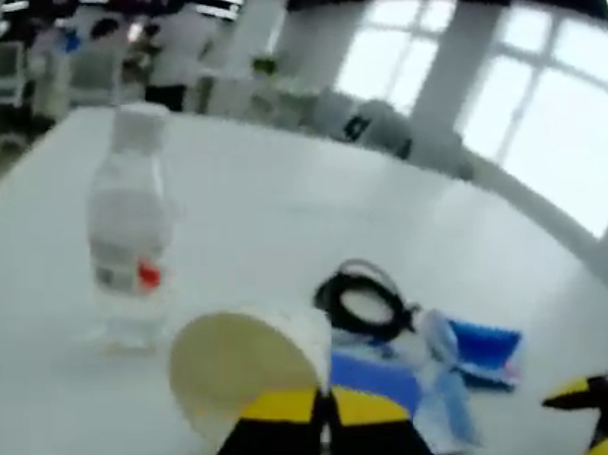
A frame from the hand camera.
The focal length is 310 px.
Measure the straight-line distance from the white paper cup near (234, 365) to the spot at pixel (86, 390). Give it in cm. Digits only.
Answer:
14.5
the depth at the white paper cup near (234, 365), in cm? Digits only.
Answer:
11.5
How far away from the viewer does the spot at pixel (376, 98) sit, in cm? Digits only.
Answer:
286.1
Give me the range from the camera to the spot at pixel (86, 390). Give it in cm. Digits only.
Answer:
15.6
What distance separates the spot at pixel (432, 242) from the camera, in cm? Digits only.
Answer:
60.3
Looking at this photo, what's the depth of the spot at pixel (300, 303), in cm? Digits only.
Answer:
32.0
closer to camera: the spot at pixel (143, 279) or the spot at pixel (101, 41)?
Answer:
spot at pixel (143, 279)
I'm wondering how far the spot at pixel (432, 242) is from the spot at pixel (101, 41). Give it in cm. Digits only.
Answer:
255.9
